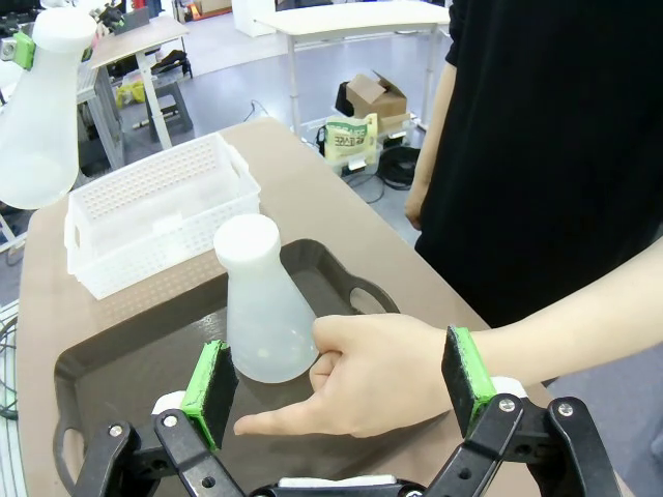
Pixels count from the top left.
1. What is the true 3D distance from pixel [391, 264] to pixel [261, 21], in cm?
approx 165.7 centimetres
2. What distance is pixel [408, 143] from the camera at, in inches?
The depth is 87.9 inches.
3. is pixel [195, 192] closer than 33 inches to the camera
yep
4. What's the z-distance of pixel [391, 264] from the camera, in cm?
Depth: 48.6 centimetres.
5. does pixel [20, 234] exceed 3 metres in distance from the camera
nope
